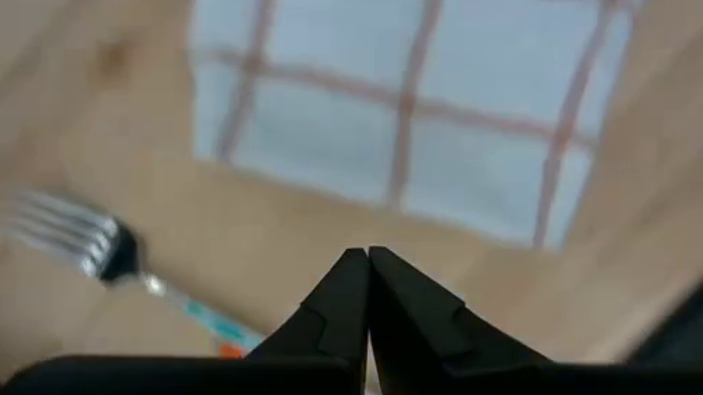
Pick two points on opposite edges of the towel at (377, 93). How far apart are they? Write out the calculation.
Real size ≈ 20.2 cm
Opposite edges: (195, 93), (610, 93)
Size in pixels = 610 − 195 = 415 px
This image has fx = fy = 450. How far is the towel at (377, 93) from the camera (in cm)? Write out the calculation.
Distance from the camera = focal length × real size / size in pixels = 450 × 20.2 / 415 = 21.9 cm
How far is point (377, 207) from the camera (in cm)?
22.0
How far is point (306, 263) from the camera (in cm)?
22.1
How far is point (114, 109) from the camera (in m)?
0.203
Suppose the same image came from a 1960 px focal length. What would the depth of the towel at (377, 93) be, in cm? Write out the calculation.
Distance from the camera = focal length × real size / size in pixels = 1960 × 20.2 / 415 = 95.4 cm
